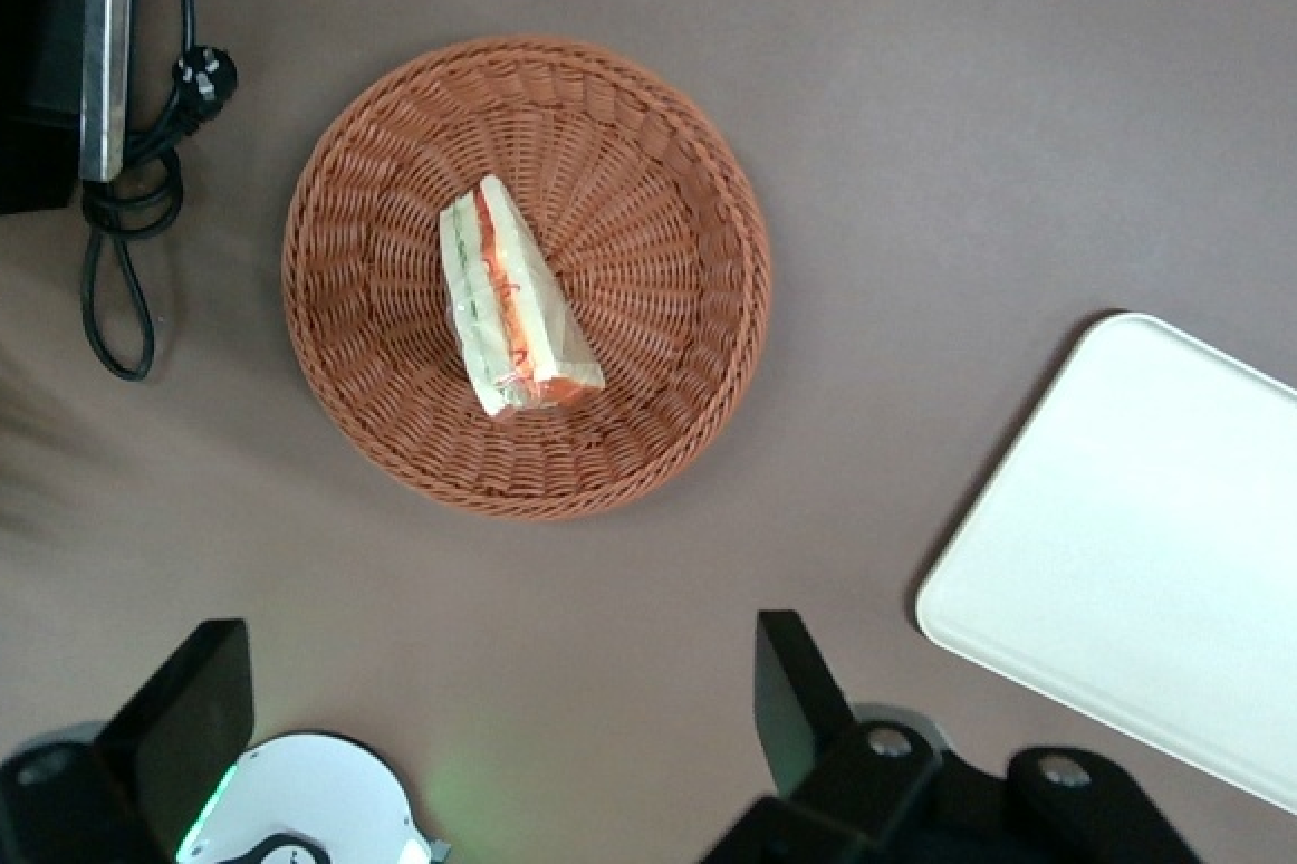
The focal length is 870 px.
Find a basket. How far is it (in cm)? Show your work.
Position in the image: (655, 152)
Edge pixels: (282, 277), (771, 277)
Span in pixels = 771 - 282 = 489 px
True span ≈ 29.4 cm
Depth = focal length × true span / span in pixels = 870 × 29.4 / 489 = 52.3 cm
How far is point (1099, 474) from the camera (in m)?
0.583
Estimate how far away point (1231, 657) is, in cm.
60.8
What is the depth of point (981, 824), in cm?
9.8
